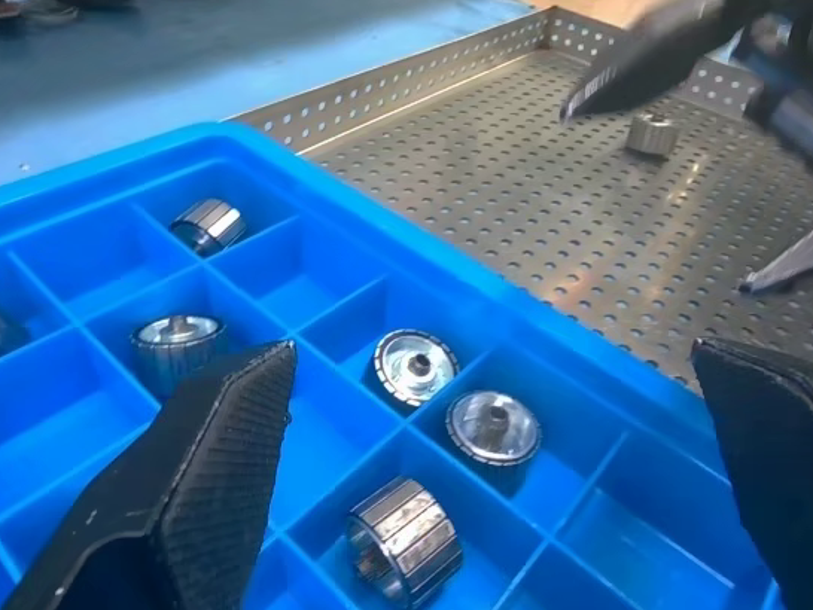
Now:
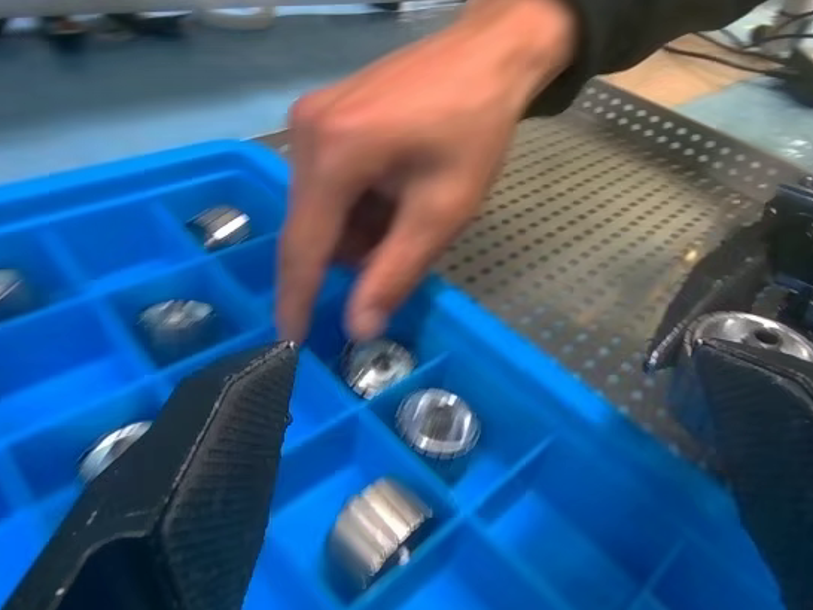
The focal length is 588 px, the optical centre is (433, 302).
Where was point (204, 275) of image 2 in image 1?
[201, 284]
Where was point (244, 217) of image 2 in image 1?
[236, 212]
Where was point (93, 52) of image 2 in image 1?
[34, 36]
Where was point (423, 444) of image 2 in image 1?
[481, 453]
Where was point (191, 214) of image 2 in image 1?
[175, 214]
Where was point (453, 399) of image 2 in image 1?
[507, 401]
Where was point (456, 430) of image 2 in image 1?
[514, 435]
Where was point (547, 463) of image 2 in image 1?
[621, 462]
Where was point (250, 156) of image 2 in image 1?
[235, 139]
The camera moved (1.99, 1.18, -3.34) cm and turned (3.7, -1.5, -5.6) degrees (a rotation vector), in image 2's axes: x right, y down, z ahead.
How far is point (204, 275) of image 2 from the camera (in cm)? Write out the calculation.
Match in image 1: (201, 284)
Lens distortion: small
Corrected for the turn = (201, 284) rotated by (-3.7, 1.5, 5.6) degrees = (220, 300)
Shift in y = 300 - 275 = 25 px
Pixels from centre = 300 - 302 = -2 px
Depth = (focal length × move down - pixels from centre × move ahead) / shift = (588 × 1.18 - (-2) × (-3.34)) / 25 = (693.84 - 6.68) / 25 = 687.16 / 25 = 27.5 cm
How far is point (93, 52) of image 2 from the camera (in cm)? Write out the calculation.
Match in image 1: (34, 36)
Lens distortion: small
Corrected for the turn = (34, 36) rotated by (-3.7, 1.5, 5.6) degrees = (91, 50)
Shift in x = 91 - 93 = -2 px, too small to triangulate
Estimated depth ≈ 53.3 cm
